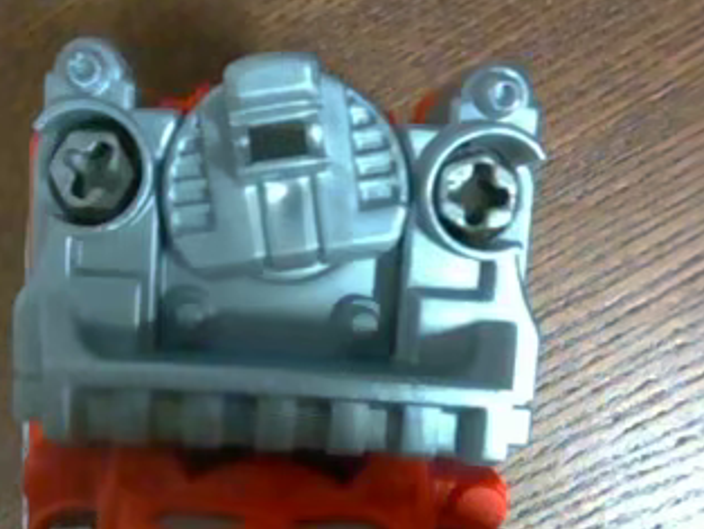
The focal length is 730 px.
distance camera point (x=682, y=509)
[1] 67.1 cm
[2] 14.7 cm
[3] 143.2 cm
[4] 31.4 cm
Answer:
[2] 14.7 cm
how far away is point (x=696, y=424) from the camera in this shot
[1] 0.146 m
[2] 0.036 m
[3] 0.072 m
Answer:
[1] 0.146 m
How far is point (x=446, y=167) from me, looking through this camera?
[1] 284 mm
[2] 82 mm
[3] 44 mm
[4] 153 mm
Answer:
[2] 82 mm
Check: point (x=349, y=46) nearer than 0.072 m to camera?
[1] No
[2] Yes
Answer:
[1] No
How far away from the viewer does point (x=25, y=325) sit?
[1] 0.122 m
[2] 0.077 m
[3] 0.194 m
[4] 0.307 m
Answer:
[2] 0.077 m
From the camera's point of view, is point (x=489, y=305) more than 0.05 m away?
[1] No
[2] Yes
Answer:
[2] Yes
